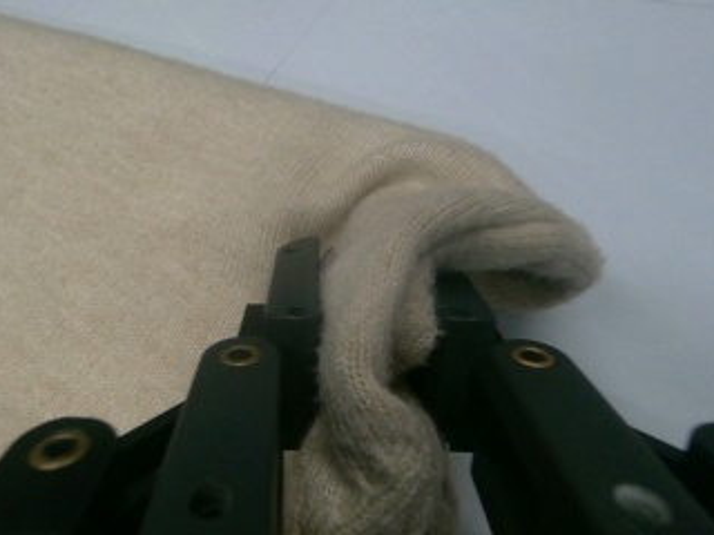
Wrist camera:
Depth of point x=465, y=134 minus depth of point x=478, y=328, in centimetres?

6.4 centimeters

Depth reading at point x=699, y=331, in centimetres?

10.7 centimeters

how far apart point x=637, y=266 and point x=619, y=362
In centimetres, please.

2.5 centimeters

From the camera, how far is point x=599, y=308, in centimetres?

11.0 centimeters

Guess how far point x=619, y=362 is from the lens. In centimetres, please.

10.5 centimeters

